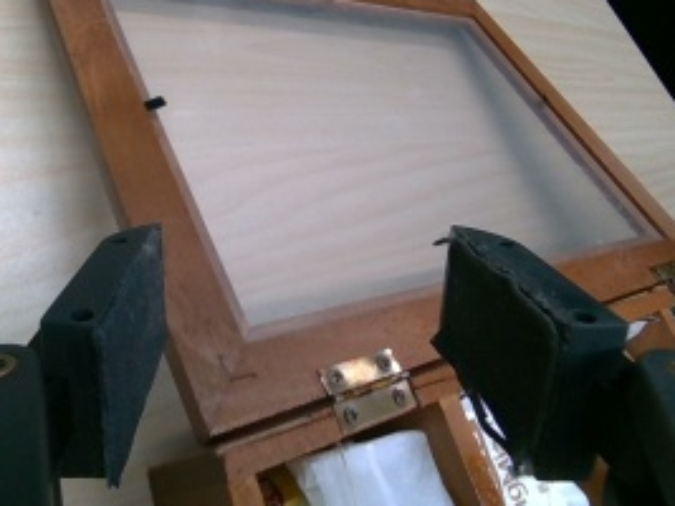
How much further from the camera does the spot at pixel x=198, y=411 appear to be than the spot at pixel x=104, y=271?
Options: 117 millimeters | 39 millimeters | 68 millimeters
39 millimeters
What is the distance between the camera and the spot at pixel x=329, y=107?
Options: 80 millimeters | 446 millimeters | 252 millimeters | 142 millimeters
252 millimeters
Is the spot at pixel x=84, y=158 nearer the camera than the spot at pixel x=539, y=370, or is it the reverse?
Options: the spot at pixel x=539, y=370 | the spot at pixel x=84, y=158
the spot at pixel x=539, y=370
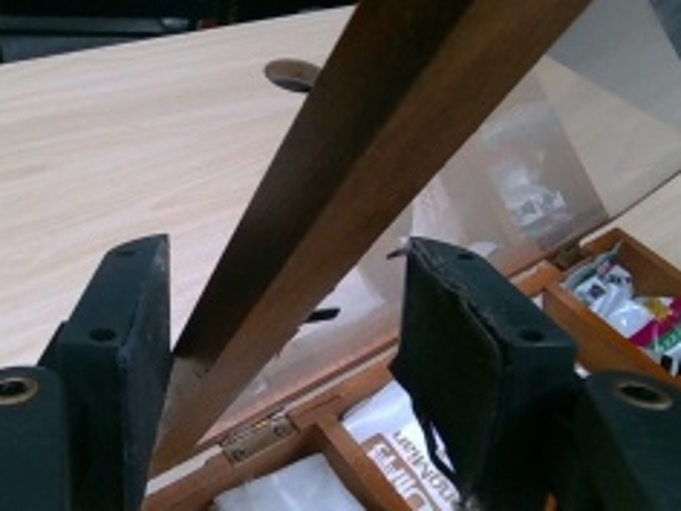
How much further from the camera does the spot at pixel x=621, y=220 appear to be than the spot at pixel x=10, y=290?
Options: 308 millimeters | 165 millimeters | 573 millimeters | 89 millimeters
165 millimeters
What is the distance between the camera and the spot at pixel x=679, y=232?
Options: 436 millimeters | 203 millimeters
436 millimeters
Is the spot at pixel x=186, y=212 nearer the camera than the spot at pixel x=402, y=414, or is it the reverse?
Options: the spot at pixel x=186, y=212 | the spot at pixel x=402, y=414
the spot at pixel x=402, y=414
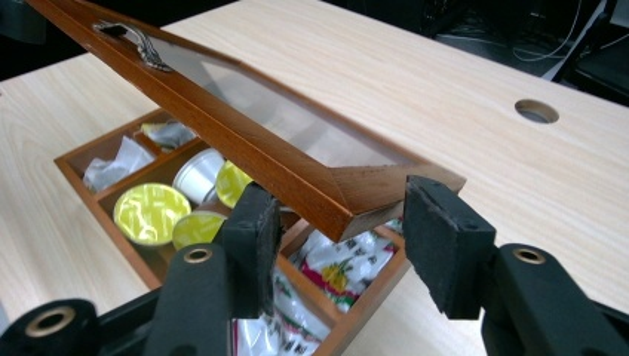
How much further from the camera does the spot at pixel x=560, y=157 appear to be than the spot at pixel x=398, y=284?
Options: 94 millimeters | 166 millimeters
94 millimeters
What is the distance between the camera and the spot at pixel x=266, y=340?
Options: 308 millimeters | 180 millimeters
180 millimeters
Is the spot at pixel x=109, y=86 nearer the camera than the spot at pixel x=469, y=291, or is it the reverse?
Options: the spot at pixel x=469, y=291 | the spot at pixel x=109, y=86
the spot at pixel x=469, y=291
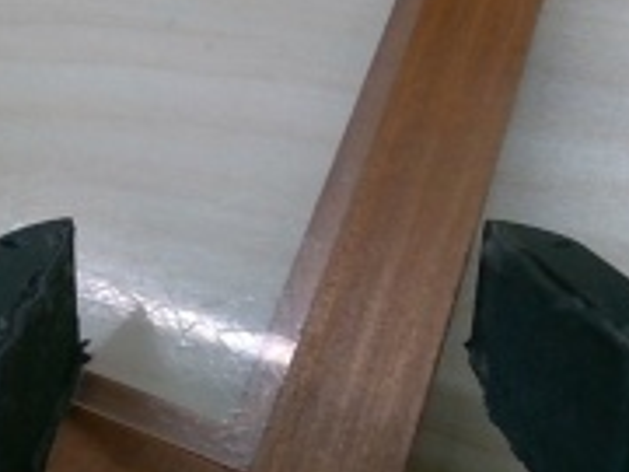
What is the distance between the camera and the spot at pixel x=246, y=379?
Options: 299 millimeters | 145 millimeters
145 millimeters
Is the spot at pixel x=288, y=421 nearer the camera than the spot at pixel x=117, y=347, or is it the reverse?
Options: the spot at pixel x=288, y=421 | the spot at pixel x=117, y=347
the spot at pixel x=288, y=421
